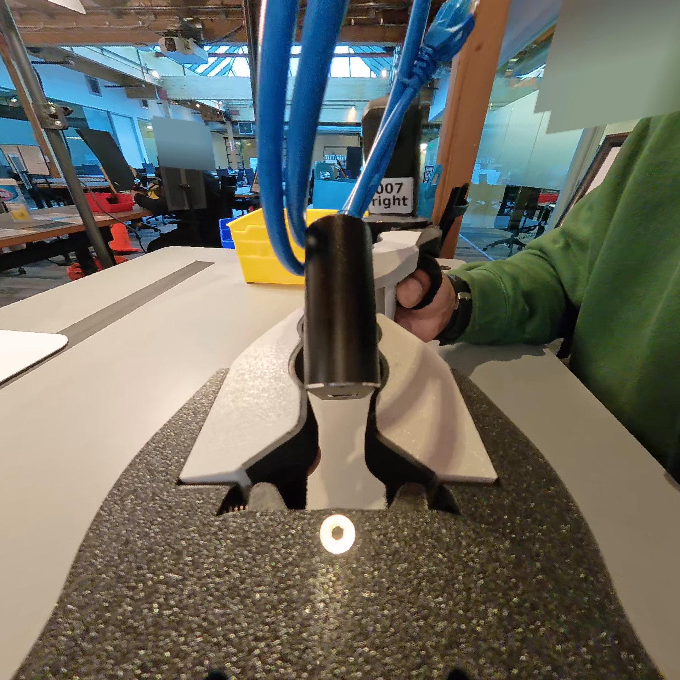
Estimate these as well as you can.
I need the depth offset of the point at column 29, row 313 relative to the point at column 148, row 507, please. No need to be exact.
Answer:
Behind the point at column 148, row 507, at a greater camera distance, sits the point at column 29, row 313, by 35cm.
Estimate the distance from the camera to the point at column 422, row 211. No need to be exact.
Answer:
The camera is separated from the point at column 422, row 211 by 101cm.
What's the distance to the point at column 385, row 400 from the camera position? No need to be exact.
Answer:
The camera depth at the point at column 385, row 400 is 8cm.
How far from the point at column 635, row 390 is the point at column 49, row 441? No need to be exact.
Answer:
The real-world distance between the point at column 49, row 441 and the point at column 635, row 390 is approximately 47cm.
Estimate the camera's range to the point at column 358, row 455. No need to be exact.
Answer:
The z-distance from the camera to the point at column 358, row 455 is 22cm.
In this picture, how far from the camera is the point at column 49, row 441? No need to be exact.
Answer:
The z-distance from the camera to the point at column 49, row 441 is 22cm.
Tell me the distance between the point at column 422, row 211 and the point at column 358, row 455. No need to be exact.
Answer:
The distance separating the point at column 422, row 211 and the point at column 358, row 455 is roughly 100cm.
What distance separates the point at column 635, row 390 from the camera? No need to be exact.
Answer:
The range from the camera to the point at column 635, row 390 is 24cm.
